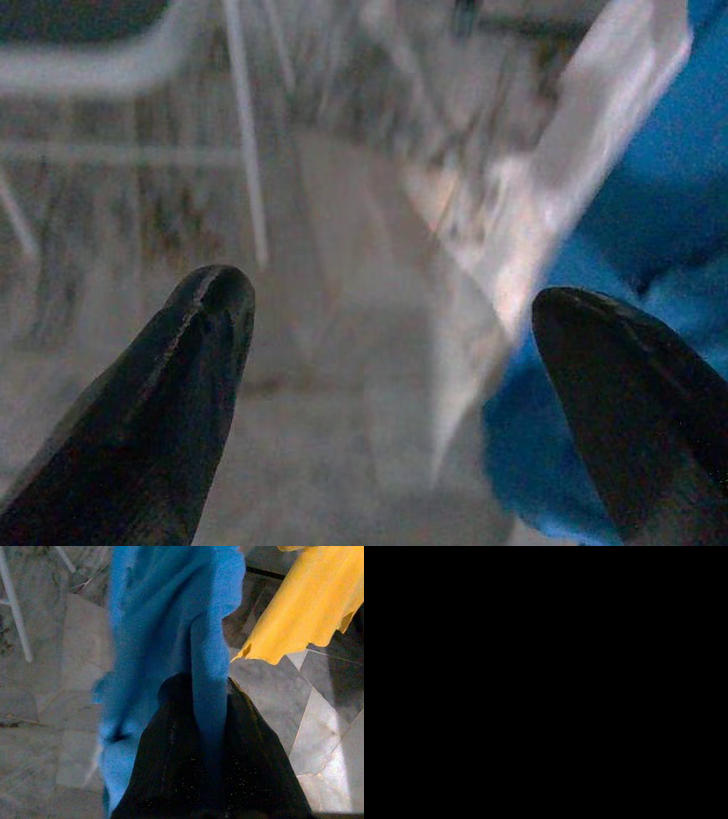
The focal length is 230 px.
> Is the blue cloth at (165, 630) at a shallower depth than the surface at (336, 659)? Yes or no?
yes
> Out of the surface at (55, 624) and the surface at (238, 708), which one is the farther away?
surface at (55, 624)
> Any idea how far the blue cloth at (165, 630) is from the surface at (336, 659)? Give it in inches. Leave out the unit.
38.0
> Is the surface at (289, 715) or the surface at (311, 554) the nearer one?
surface at (311, 554)
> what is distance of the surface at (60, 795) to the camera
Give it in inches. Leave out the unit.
24.5
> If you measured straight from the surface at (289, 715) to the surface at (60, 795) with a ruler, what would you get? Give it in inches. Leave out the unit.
28.6
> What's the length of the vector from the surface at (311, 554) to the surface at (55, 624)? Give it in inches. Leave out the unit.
31.3
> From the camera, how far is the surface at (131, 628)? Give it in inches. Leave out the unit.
4.3
